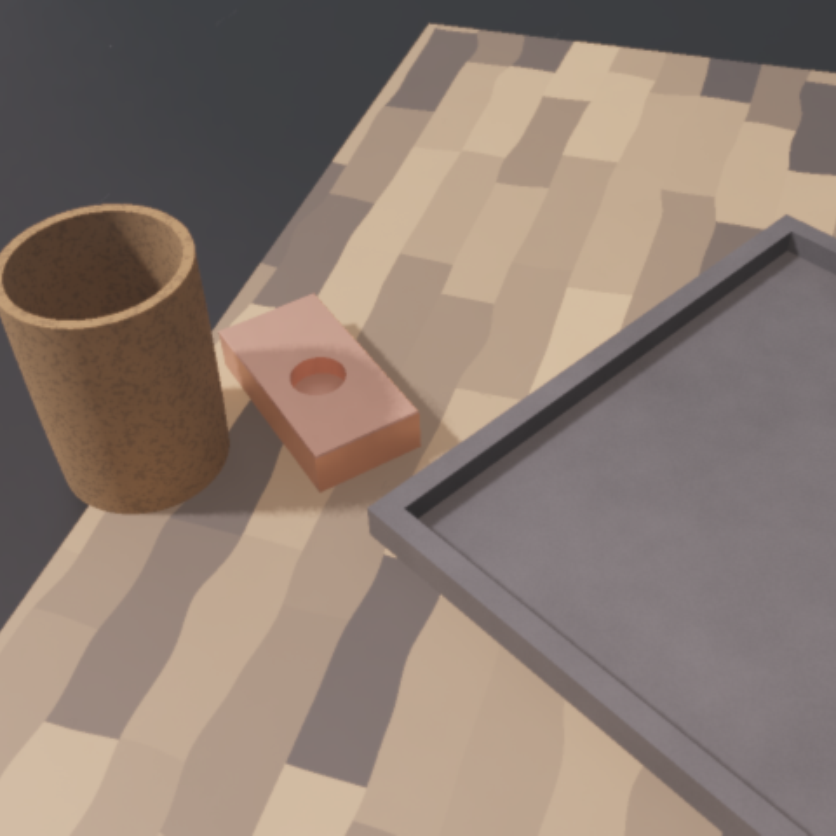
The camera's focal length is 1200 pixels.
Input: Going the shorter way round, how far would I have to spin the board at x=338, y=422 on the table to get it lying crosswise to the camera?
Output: 59°
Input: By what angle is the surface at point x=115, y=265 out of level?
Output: 90°
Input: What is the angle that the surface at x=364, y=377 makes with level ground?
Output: 0°
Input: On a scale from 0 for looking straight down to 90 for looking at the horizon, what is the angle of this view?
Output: 45°
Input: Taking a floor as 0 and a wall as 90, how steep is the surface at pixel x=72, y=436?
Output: 88°
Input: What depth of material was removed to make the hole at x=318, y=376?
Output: 0.7 centimeters
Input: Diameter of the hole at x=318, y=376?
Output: 1.8 centimeters
